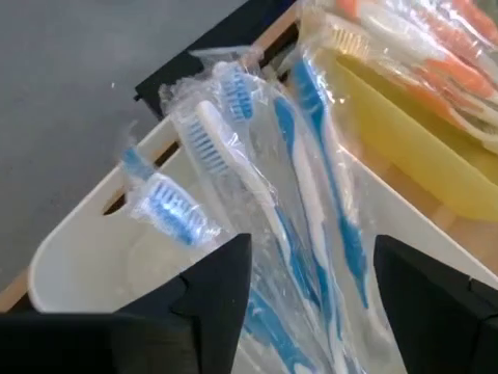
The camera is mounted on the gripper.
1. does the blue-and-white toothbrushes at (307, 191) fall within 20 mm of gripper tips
No
